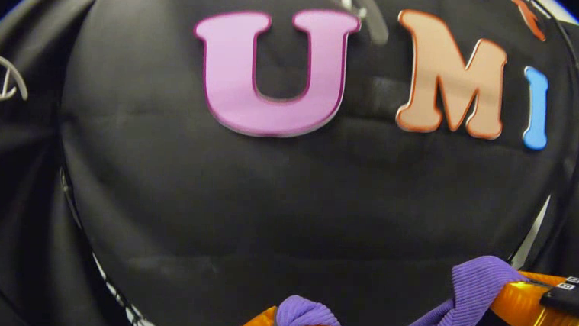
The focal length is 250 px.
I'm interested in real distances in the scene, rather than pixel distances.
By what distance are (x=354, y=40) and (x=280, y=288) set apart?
600 millimetres

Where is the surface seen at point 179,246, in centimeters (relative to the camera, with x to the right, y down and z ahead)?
(-23.8, 19.5, 45.6)

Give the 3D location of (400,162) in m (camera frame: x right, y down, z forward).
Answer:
(0.213, -0.007, 0.435)

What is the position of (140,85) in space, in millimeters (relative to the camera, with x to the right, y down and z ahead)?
(-291, -187, 401)

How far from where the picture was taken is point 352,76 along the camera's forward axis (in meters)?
0.405

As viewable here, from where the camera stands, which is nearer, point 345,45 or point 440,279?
point 345,45

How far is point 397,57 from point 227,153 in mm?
373

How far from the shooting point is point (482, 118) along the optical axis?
15.43 inches

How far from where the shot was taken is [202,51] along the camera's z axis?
398 millimetres

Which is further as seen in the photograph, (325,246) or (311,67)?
(325,246)

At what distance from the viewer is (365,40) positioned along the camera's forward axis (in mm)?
381

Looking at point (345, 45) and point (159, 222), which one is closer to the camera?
point (345, 45)

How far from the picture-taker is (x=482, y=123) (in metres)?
0.395

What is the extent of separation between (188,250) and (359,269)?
38.9 centimetres

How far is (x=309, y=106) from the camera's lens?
432 mm

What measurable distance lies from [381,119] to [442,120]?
13.0cm

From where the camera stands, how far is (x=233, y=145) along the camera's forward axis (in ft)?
1.432

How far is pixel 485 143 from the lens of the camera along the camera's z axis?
0.404 meters

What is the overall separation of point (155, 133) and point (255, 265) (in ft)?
1.218

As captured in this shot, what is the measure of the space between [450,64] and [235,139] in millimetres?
449

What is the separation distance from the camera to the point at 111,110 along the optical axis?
40.0cm
